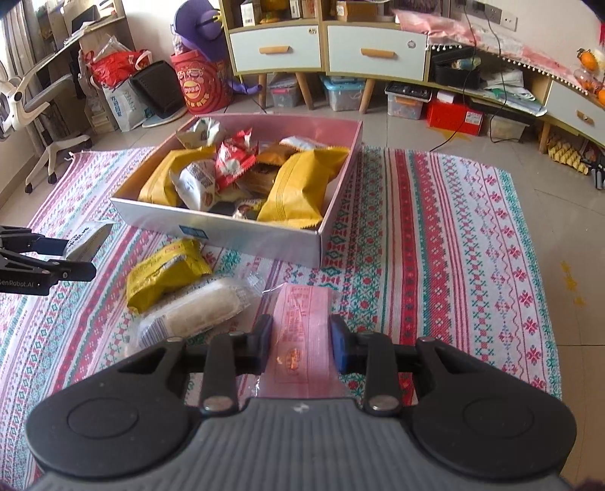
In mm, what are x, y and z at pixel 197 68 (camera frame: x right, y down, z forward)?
(-470, -862, 1006)

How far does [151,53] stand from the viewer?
42.16 inches

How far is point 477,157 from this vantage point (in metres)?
0.85

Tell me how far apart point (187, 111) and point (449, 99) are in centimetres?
124.4

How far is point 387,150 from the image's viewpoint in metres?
0.34

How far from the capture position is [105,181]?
14.66 inches

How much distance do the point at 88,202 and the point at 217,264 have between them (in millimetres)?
291

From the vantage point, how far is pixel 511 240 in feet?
0.79

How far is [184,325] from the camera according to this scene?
19.0 centimetres

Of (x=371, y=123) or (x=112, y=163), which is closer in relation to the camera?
(x=112, y=163)

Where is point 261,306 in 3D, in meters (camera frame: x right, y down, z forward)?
(-0.031, 0.040, 0.221)

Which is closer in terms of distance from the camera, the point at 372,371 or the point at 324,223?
the point at 372,371

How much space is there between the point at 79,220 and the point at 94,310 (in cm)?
18.2

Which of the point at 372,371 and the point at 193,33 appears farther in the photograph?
the point at 193,33

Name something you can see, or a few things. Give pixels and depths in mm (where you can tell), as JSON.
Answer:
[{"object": "yellow packet", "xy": [163, 272], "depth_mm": 210}, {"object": "pink packet", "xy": [301, 332], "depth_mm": 129}, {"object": "clear-wrapped packet", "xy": [197, 314]}]

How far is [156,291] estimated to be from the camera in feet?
0.68

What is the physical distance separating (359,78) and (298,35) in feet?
1.02

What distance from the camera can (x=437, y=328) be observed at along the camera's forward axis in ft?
0.65
